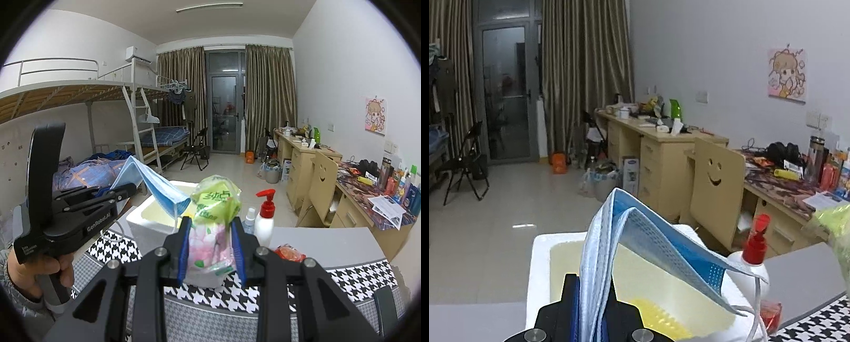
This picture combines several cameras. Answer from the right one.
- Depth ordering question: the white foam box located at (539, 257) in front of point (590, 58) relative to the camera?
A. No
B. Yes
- B
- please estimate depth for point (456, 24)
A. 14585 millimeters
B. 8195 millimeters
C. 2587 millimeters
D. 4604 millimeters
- C
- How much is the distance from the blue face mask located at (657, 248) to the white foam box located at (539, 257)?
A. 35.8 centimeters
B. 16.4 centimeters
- B
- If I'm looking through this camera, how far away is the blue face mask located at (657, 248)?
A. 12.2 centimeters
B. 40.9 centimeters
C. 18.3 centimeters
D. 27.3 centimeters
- A
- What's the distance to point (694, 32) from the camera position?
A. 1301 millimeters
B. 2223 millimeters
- B
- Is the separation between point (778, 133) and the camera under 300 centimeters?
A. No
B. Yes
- B
